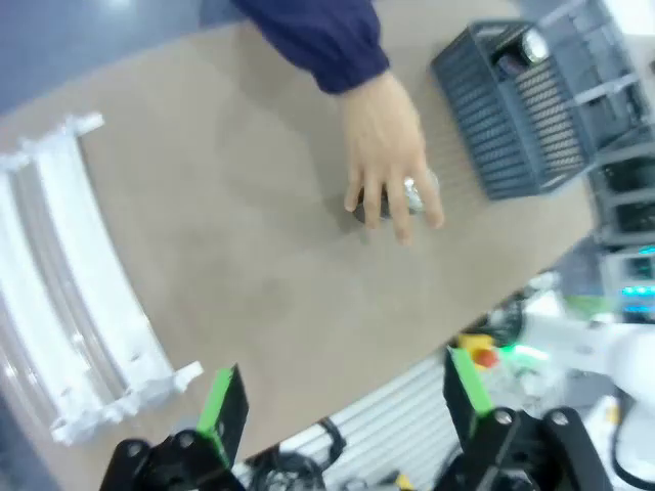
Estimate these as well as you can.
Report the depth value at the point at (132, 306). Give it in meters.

Depth: 0.42 meters.

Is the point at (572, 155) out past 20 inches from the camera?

yes

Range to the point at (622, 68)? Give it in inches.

That's 94 inches.

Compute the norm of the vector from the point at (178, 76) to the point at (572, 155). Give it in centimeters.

Approximately 74 centimeters.

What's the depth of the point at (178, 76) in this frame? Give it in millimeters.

Its depth is about 438 millimeters.

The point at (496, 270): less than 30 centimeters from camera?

no

